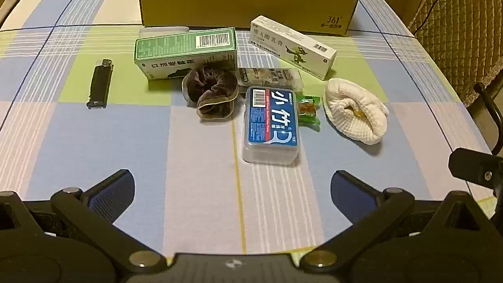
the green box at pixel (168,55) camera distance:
12.4 in.
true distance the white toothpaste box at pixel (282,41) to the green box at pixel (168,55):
6.4 in.
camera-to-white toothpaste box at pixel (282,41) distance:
15.7 in.
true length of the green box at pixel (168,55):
4.4 in.
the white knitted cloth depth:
12.4 in.
